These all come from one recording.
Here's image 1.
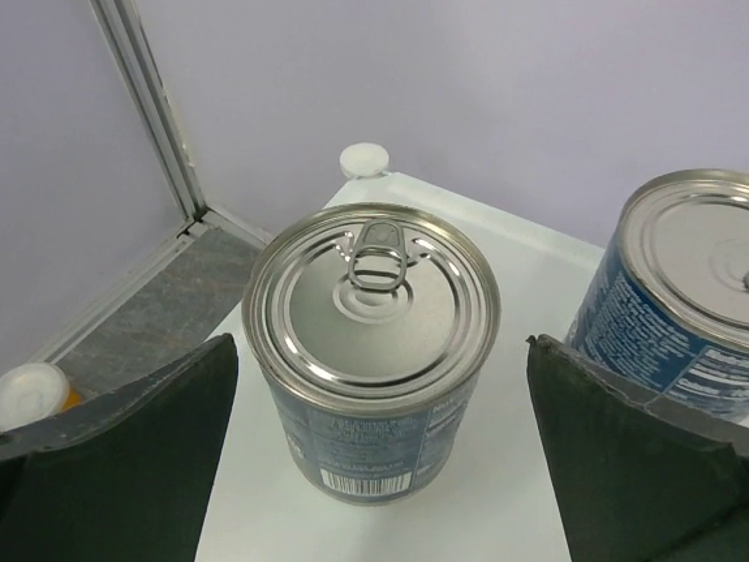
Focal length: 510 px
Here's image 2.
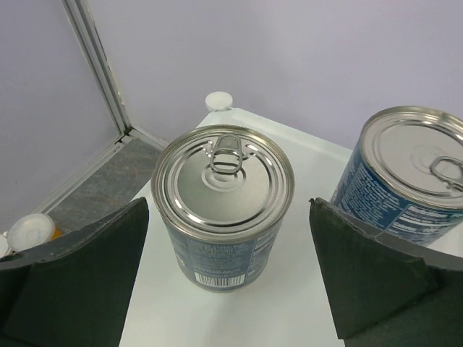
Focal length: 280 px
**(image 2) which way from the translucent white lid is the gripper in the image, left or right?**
right

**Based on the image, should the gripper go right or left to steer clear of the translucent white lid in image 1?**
right

